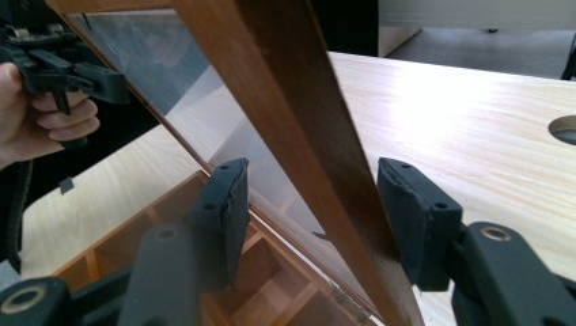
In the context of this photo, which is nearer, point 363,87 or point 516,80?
point 516,80

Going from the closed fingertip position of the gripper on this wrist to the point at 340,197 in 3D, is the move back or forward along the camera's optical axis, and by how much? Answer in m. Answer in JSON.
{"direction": "back", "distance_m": 0.054}

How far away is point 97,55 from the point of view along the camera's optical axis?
0.237m

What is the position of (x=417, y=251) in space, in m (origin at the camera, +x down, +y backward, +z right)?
(0.023, -0.077, 0.034)

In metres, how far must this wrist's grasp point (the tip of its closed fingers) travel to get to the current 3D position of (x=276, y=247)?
0.123

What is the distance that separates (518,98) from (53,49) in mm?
474

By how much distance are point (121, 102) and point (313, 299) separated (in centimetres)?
19.9

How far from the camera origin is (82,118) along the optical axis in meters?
0.288

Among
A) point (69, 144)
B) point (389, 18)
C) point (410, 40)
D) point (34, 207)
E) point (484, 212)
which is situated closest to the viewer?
point (484, 212)

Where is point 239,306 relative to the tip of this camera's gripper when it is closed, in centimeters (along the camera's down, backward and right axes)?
(11.2, -13.6, -4.9)

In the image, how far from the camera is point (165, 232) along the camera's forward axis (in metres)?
0.066

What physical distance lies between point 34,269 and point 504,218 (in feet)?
1.685

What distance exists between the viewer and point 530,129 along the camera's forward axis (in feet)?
0.976

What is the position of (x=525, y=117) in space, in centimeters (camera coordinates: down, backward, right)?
(-4.9, -31.2, 25.4)

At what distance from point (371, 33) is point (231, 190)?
1.452 metres

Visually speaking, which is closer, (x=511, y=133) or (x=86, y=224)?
(x=511, y=133)

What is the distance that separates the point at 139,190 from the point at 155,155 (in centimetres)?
8.2

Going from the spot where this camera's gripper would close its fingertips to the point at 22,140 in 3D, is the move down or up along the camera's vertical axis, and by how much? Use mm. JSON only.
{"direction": "up", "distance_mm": 31}

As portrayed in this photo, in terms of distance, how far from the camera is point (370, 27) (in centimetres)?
132.1

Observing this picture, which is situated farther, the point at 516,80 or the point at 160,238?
the point at 516,80

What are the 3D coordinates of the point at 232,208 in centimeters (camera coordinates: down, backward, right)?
(1.2, -8.0, -1.4)

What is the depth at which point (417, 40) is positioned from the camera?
1.991 meters

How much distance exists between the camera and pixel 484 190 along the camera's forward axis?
0.261 m

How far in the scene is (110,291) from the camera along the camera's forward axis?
63 mm

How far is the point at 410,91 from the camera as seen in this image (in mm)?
408

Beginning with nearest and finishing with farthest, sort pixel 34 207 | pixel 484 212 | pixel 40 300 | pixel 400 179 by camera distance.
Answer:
pixel 40 300 < pixel 400 179 < pixel 484 212 < pixel 34 207
